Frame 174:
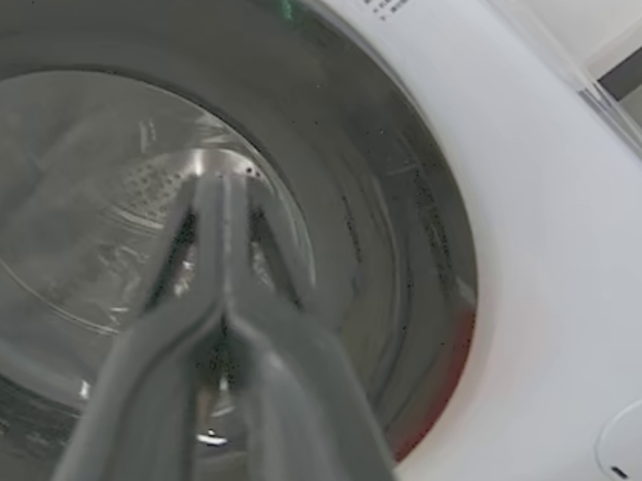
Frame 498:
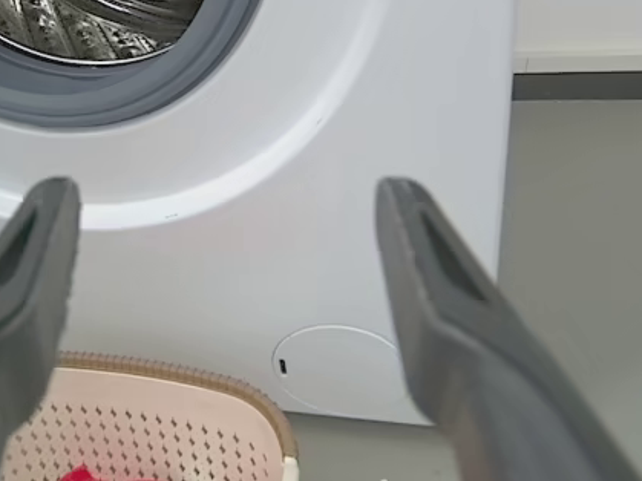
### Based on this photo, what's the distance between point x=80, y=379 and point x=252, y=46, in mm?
Somewhere around 296 mm.

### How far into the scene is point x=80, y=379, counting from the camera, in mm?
About 588 mm from the camera.

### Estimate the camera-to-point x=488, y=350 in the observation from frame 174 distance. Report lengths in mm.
That's 559 mm.

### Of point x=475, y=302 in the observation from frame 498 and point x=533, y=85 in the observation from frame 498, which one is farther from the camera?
Point x=533, y=85 in the observation from frame 498 is further.

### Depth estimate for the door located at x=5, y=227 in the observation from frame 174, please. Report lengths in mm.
About 557 mm.

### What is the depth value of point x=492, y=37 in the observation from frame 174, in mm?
Close to 432 mm.

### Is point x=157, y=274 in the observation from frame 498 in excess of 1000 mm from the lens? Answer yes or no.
No.

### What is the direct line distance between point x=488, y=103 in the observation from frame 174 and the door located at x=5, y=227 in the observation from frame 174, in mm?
About 361 mm, straight-line.

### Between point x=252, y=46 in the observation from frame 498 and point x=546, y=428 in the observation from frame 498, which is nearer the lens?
Point x=546, y=428 in the observation from frame 498, by the look of it.

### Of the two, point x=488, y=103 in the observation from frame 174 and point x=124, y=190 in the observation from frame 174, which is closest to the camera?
It looks like point x=488, y=103 in the observation from frame 174 is nearer.

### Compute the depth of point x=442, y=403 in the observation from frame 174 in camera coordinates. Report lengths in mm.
The depth is 528 mm.

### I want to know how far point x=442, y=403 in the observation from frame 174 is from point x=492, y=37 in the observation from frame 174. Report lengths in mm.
Close to 240 mm.

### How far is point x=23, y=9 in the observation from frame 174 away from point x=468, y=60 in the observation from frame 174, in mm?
roughly 253 mm

